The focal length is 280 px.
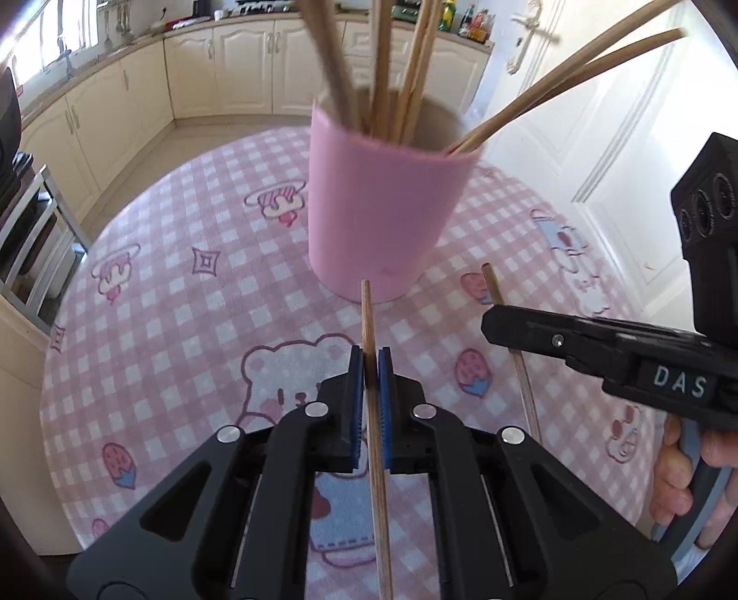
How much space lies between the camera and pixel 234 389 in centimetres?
13.5

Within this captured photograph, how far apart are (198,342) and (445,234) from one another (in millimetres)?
197

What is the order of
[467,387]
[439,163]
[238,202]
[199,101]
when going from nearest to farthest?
[439,163] → [467,387] → [238,202] → [199,101]

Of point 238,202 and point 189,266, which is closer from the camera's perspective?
point 189,266

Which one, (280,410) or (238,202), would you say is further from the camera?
(238,202)

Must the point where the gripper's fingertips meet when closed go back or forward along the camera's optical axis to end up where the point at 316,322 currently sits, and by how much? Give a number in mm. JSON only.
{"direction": "forward", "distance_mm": 36}

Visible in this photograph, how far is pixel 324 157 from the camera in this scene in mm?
107

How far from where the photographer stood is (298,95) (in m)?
1.431

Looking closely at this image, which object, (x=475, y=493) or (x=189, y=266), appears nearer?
(x=475, y=493)

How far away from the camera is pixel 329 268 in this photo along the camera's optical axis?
166 millimetres

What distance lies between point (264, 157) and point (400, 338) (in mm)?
213

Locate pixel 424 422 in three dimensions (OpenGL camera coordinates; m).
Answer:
(0.015, -0.038, -0.072)

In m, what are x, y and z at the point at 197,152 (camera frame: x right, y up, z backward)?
(-1.032, 0.783, -1.325)

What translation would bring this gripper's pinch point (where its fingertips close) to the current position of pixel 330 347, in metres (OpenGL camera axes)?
(-0.023, -0.001, -0.029)

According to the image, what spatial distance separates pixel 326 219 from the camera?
135 mm

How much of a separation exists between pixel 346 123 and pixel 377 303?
4.44 inches

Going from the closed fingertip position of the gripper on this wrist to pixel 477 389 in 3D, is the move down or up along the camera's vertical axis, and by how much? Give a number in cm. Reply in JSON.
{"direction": "down", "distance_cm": 3.0}

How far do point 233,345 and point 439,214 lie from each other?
0.132 m

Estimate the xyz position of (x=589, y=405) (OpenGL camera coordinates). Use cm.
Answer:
(17.0, -9.5, -15.9)

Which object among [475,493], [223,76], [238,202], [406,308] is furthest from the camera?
[223,76]

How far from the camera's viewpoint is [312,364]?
0.152m

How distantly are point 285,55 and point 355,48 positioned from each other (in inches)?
15.86

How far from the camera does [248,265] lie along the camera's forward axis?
17.9 centimetres

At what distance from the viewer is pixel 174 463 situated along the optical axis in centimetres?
10.3

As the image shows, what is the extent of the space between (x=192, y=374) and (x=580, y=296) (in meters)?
0.315

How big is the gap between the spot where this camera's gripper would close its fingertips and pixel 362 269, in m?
0.048

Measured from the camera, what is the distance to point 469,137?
108mm
